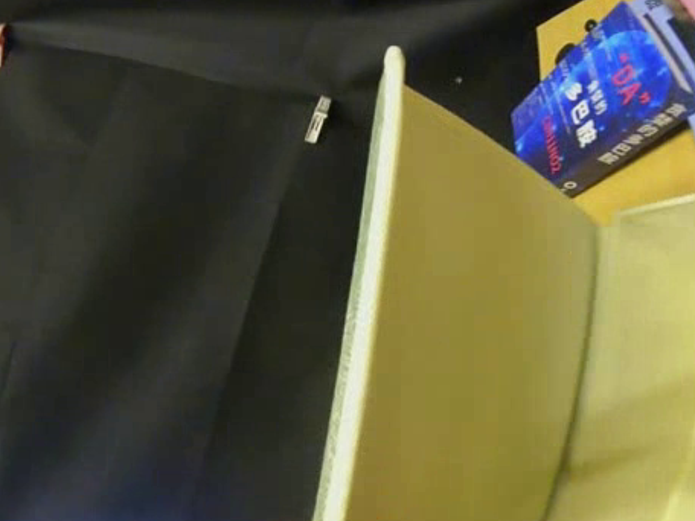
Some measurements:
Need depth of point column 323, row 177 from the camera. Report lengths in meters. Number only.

0.935

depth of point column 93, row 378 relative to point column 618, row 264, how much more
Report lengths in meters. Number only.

0.456

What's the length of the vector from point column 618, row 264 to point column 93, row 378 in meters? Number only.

0.768

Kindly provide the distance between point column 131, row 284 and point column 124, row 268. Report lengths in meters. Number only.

0.033

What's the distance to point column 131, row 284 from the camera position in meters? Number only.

0.781

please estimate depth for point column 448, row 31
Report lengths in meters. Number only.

0.807

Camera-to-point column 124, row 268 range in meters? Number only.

0.781

